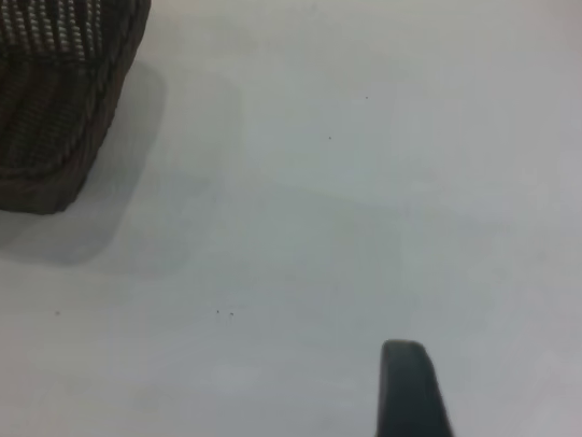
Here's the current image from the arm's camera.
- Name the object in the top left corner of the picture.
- A dark woven basket.
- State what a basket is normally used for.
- A basket is normally used for holding or carrying things.
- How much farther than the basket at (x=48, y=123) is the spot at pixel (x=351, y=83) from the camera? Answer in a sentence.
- From the viewpoint, the spot at pixel (x=351, y=83) is farther than the basket at (x=48, y=123) by approximately 7.6 cm.
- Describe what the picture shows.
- A mostly bare, pale surface with a few tiny dark specks, part of a dark woven basket at the upper left, and a dark gripper finger at the bottom edge.
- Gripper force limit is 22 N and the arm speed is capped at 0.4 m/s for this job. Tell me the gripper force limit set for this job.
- The gripper force limit is 22 N.
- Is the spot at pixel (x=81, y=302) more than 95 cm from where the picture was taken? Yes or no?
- No.
